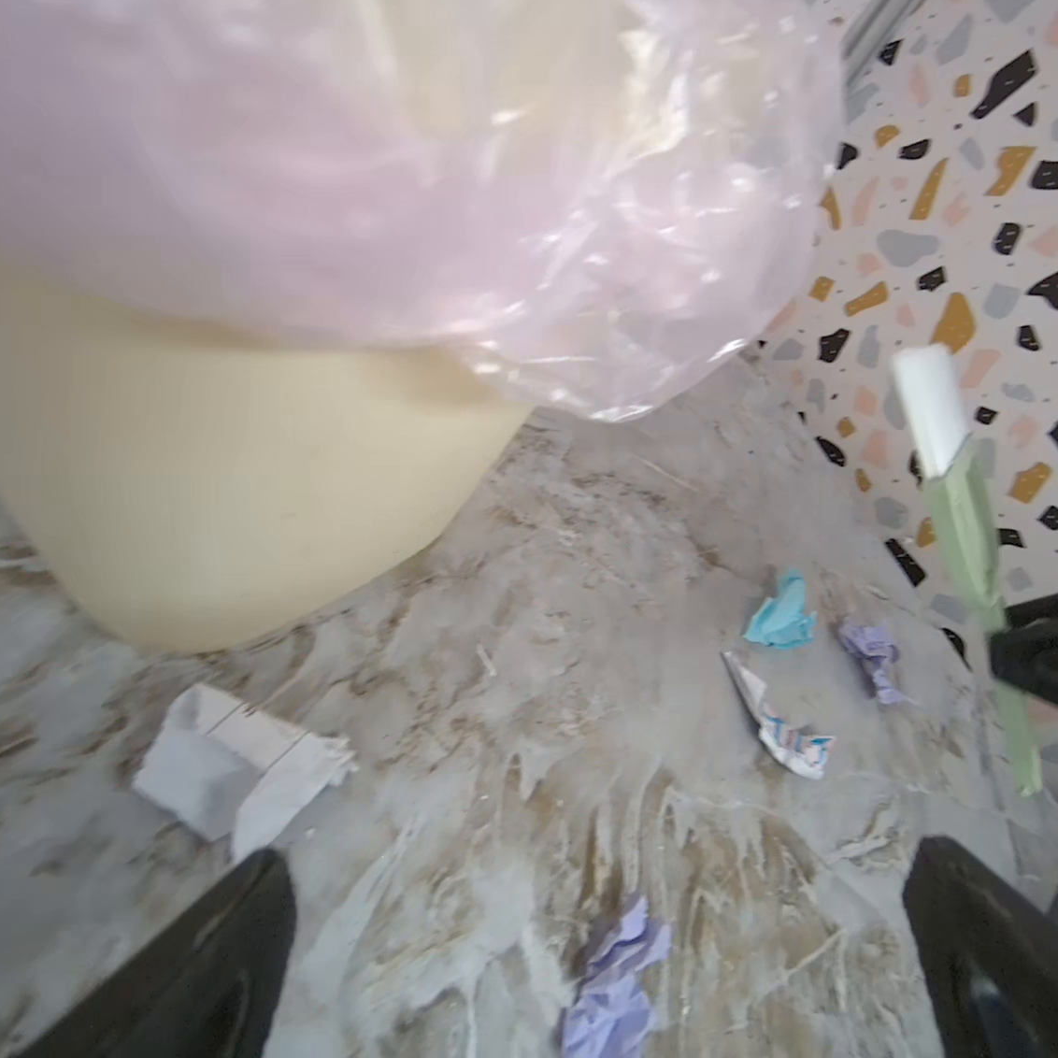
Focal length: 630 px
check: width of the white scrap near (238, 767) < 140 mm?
Yes
